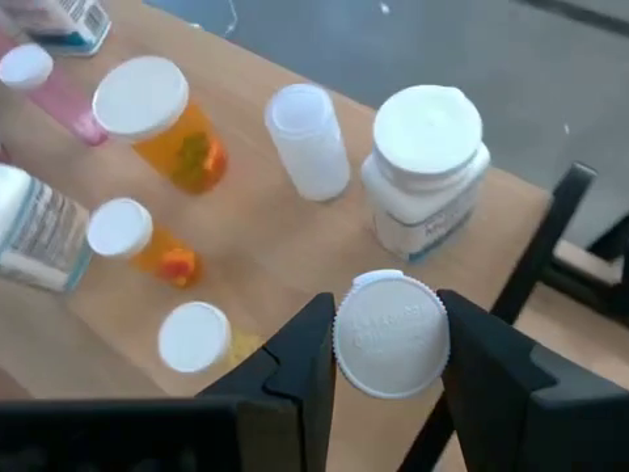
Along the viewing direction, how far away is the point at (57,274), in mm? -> 237 millimetres.
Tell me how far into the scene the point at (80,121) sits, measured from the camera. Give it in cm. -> 27.2 centimetres.
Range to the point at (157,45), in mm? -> 314 millimetres.
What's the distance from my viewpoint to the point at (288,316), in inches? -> 8.7 inches.
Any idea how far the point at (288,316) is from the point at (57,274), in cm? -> 12.7 centimetres.
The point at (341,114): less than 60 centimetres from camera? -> Yes.
